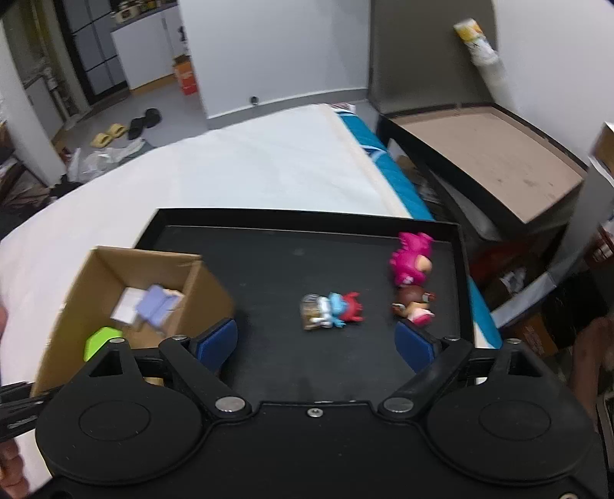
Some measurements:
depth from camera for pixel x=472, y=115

23 in.

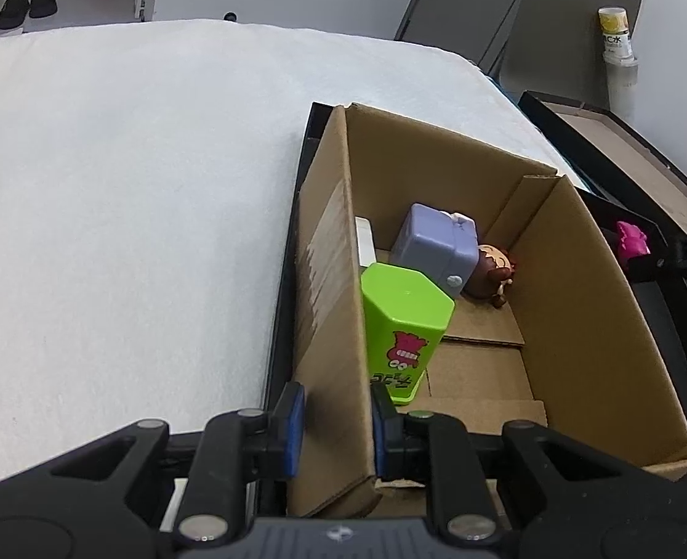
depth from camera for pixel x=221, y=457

3 in.

